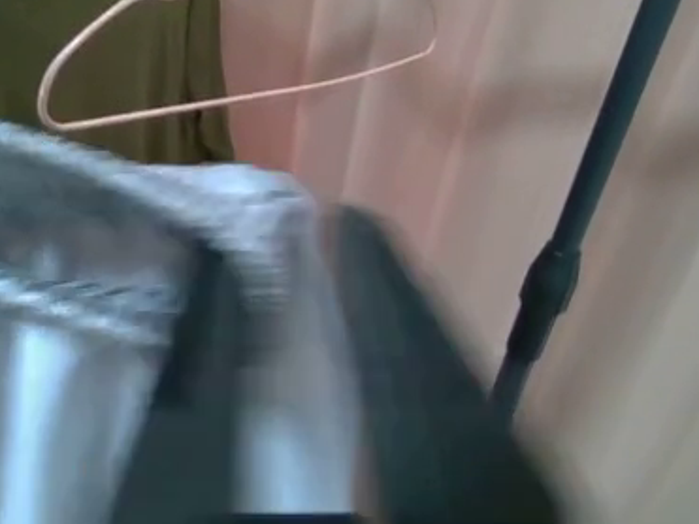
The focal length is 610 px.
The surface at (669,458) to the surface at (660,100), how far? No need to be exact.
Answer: Just about 45 cm.
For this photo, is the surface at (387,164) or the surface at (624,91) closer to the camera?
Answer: Closer: the surface at (624,91)
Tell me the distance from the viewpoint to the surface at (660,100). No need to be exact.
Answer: I'd estimate 65 cm.
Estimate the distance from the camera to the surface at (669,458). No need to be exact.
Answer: 83 cm or so.
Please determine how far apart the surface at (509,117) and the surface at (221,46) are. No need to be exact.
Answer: approx 33 cm
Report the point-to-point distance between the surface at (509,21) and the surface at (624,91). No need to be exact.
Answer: Roughly 27 cm in a straight line.
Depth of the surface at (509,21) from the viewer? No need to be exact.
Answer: I'd estimate 63 cm.
